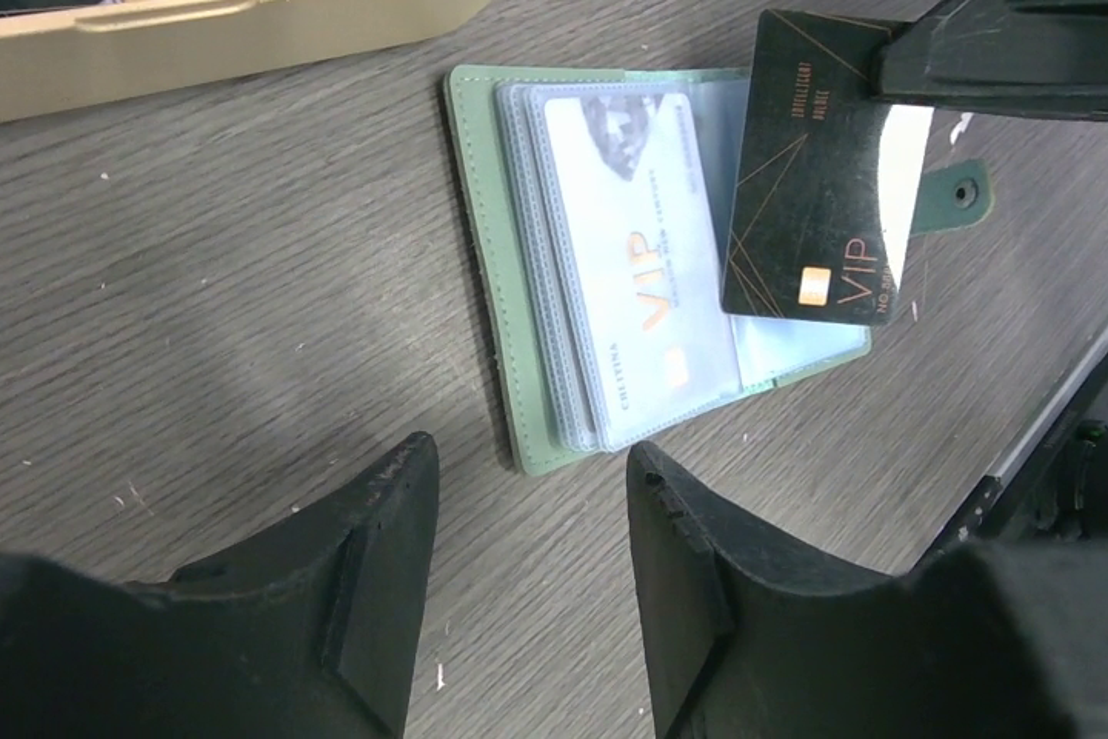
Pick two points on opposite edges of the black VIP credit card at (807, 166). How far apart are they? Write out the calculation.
Real size ≈ 5.4 cm
Edge pixels: (741, 157), (918, 182)
Size in pixels = √((918 − 741)² + (182 − 157)²) = 179 px
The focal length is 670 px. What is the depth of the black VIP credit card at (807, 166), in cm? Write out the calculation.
Distance = focal length × real size ÷ size in pixels = 670 × 5.4 ÷ 179 = 20.2 cm
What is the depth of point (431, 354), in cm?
16.4
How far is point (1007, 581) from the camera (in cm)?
3.4
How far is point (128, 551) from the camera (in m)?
0.131
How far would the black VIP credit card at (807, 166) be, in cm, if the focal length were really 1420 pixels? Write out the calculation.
Distance = focal length × real size ÷ size in pixels = 1420 × 5.4 ÷ 179 = 42.8 cm
